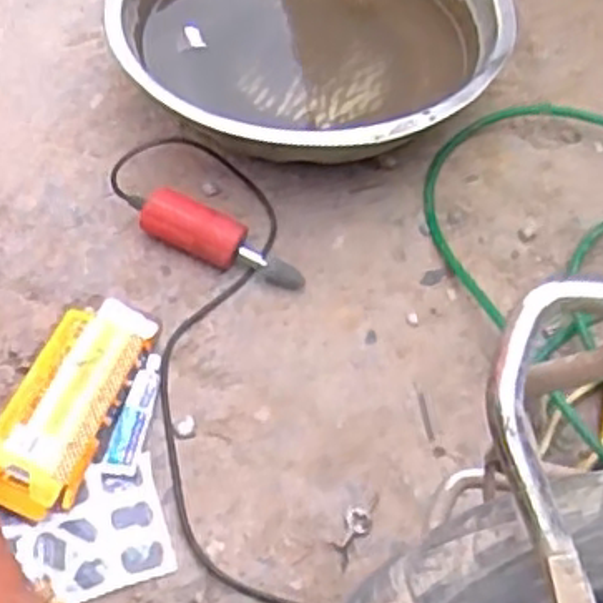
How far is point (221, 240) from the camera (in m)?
0.807
